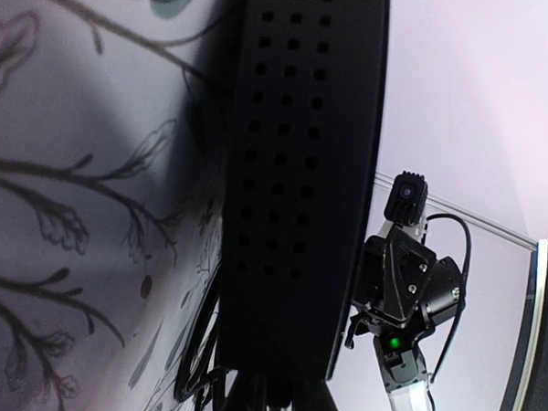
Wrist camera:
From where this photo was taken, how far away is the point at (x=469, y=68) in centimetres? 43.1 cm
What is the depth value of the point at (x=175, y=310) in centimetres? 11.2 cm
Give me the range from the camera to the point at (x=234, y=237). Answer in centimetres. 6.3 cm
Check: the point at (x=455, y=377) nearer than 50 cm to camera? no
